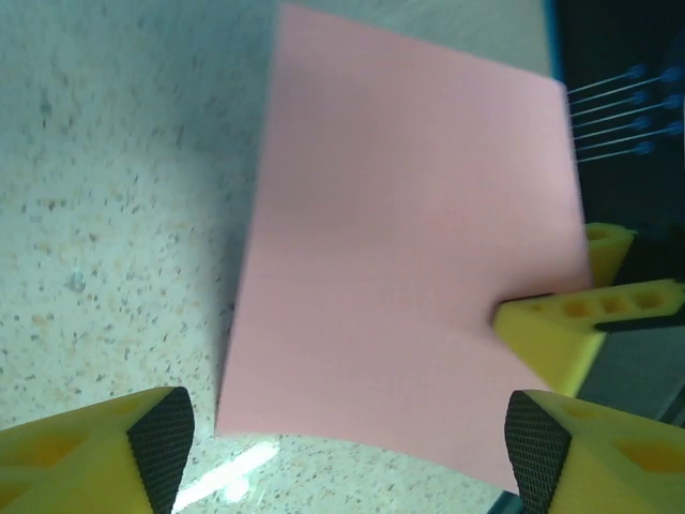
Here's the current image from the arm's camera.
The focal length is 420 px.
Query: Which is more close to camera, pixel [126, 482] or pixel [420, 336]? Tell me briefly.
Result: Pixel [126, 482] sits closer.
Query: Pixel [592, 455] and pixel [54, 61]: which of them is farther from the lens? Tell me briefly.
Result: Pixel [54, 61], I'd say.
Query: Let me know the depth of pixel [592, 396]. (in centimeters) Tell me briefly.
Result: I'd estimate 15.1 cm.
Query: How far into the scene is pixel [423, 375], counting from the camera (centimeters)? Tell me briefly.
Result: Somewhere near 17.8 cm.
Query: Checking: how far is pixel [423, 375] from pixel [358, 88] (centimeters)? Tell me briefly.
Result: Estimated: 12.0 cm.
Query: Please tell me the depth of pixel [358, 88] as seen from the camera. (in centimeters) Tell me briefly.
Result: Looks like 15.9 cm.
